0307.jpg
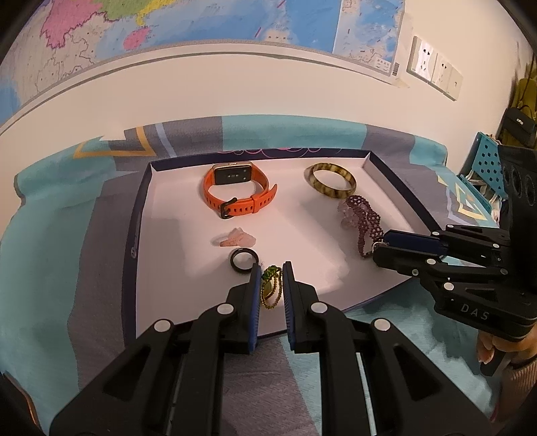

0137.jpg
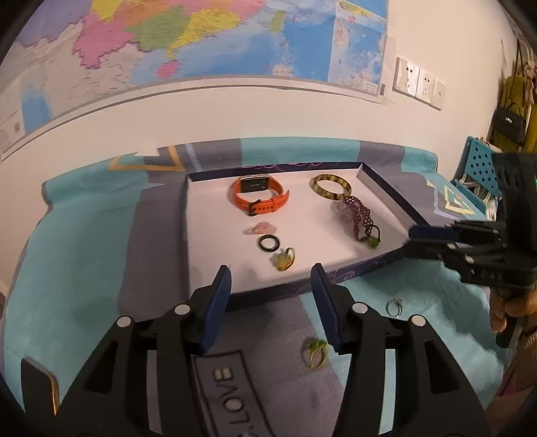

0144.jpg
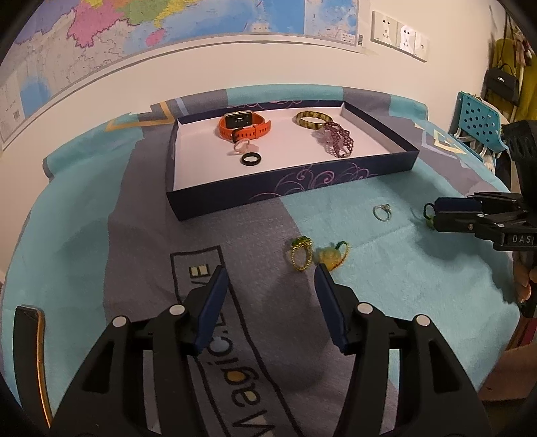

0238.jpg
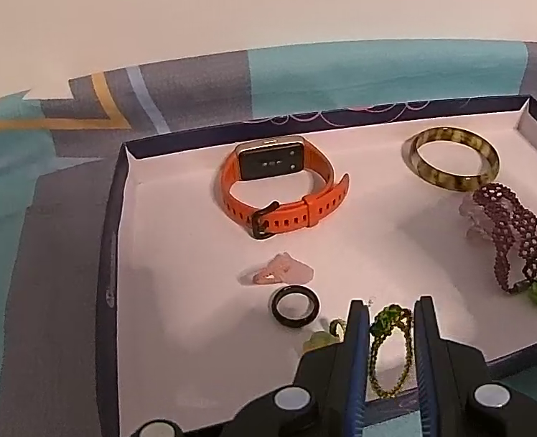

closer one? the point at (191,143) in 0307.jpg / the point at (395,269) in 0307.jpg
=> the point at (395,269) in 0307.jpg
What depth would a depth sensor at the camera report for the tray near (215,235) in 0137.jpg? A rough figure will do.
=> about 22 cm
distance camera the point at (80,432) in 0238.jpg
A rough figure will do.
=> about 17 cm
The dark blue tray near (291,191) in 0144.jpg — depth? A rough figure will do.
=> about 19 cm
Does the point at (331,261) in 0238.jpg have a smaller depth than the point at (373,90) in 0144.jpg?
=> yes
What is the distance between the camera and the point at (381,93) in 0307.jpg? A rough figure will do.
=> about 29 cm
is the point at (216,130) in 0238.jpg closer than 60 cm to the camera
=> yes
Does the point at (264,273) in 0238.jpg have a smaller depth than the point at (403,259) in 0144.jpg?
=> no
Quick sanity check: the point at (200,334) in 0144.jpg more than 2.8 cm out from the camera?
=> yes
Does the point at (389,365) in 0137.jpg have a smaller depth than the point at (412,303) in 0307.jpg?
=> yes
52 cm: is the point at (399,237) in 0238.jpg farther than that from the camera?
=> no
